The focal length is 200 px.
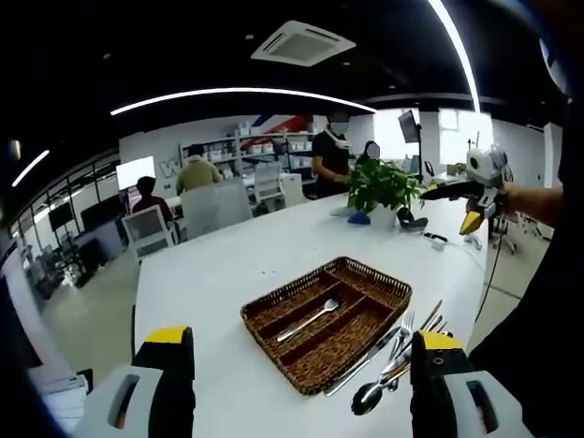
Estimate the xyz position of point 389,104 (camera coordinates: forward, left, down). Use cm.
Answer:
(462.5, -279.4, -348.9)

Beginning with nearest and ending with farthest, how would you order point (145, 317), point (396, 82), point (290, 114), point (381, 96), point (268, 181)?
1. point (145, 317)
2. point (268, 181)
3. point (396, 82)
4. point (381, 96)
5. point (290, 114)

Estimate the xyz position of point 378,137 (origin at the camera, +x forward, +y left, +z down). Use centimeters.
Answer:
(528.7, -259.1, -257.3)

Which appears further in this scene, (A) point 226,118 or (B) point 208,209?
(A) point 226,118

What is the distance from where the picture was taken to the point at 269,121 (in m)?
5.49

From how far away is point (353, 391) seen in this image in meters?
0.23

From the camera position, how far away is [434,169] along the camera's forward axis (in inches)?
164.91

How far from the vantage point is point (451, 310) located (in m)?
0.34

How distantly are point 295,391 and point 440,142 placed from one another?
5793 mm

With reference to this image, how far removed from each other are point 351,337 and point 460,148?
5.47 metres

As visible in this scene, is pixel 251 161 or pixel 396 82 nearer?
pixel 396 82

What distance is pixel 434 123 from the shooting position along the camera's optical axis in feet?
12.49

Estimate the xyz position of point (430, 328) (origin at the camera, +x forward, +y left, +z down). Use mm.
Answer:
(314, -311, 243)

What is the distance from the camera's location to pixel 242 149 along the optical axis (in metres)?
5.33

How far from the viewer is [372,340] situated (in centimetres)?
30.5

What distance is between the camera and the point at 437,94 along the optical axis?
9.836 feet

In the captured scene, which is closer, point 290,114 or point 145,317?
point 145,317

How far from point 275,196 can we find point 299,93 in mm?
2511

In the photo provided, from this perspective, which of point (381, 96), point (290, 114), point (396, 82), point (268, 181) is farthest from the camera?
point (290, 114)

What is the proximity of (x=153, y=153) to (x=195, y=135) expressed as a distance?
1290mm

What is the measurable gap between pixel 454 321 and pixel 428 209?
0.97m

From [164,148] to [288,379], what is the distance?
592.0cm

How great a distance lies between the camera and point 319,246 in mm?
777
